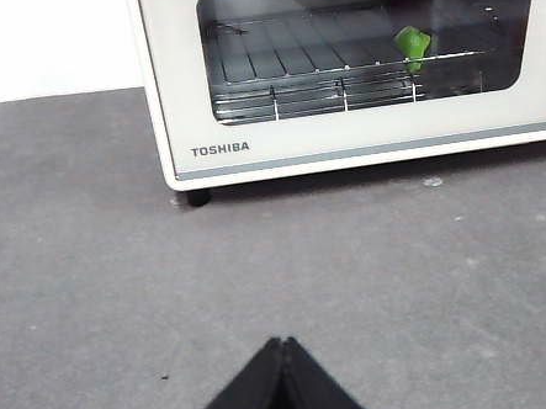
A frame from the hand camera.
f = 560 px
Question: Give the straight-line distance between the oven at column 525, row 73 and the tool tip. Answer in a sentence.
Answer: Distance from the claw tips to the oven is estimated at 36.4 cm.

